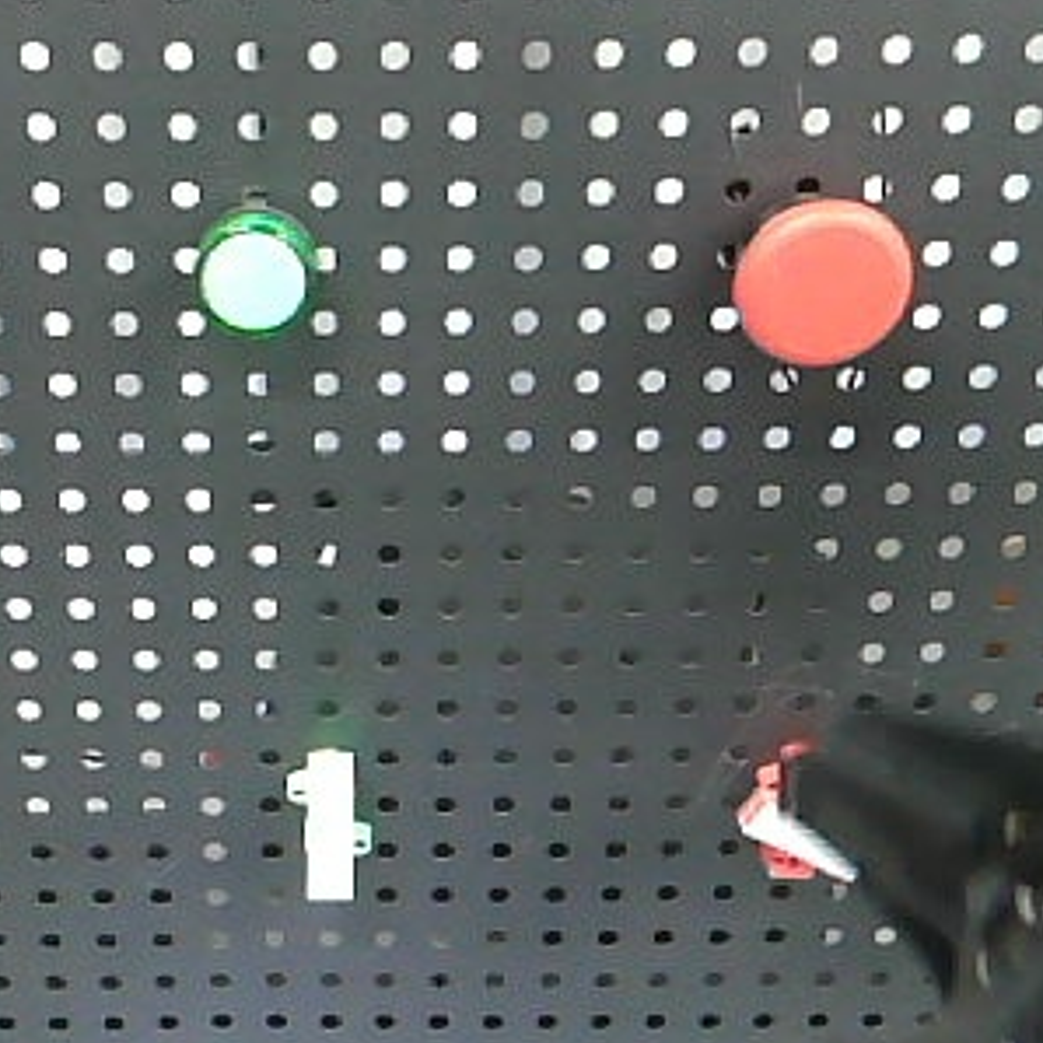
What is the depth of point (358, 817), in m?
0.45
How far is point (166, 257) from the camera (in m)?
0.40
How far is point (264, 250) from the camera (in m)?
0.39
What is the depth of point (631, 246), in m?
0.40
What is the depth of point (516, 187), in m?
0.39
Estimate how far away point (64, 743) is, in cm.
46.1
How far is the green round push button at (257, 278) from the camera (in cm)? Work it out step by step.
Real size ≈ 3.0 cm
Edges: (194, 278), (320, 278)
Apparent size = 320 − 194 = 126 px
Focal length ≈ 1720 px
Distance from the camera = focal length × real size / apparent size = 1720 × 3.0 / 126 = 41.0 cm
